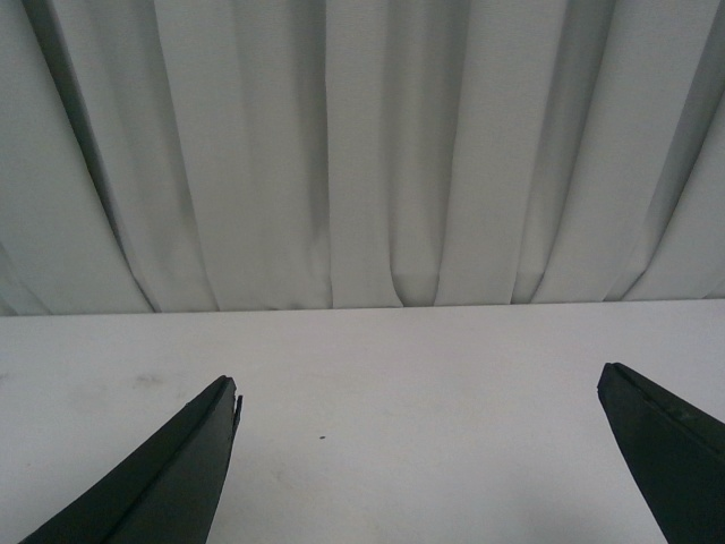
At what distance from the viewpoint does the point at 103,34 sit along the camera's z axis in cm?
39.0

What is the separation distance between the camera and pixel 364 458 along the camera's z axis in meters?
0.39

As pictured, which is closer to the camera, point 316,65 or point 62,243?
point 316,65

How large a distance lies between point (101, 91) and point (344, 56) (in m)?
0.23

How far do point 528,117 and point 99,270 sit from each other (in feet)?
1.66

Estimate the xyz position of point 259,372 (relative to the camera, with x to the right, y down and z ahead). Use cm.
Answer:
(-11.2, 10.3, 49.0)

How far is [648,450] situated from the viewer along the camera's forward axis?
86mm

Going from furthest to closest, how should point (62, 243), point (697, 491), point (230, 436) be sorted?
point (62, 243)
point (230, 436)
point (697, 491)

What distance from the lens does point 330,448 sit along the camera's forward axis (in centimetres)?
40.2

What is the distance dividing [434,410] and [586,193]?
277 millimetres

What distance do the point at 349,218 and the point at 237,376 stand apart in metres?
0.21

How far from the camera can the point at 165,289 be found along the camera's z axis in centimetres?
55.9

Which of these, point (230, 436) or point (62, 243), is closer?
point (230, 436)

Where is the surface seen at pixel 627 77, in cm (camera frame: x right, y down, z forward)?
(23.8, -18.0, 40.3)

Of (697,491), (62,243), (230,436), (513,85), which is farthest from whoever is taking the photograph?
(62,243)

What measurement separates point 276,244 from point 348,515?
29.2cm

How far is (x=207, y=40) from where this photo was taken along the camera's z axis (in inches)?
15.09

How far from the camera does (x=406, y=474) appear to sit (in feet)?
1.24

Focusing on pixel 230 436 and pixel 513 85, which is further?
pixel 513 85

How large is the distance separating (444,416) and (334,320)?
0.20 meters

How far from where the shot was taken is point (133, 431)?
425 mm

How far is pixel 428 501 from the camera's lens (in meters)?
0.35

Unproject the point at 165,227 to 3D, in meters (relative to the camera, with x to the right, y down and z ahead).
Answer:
(-0.220, -0.056, 0.503)
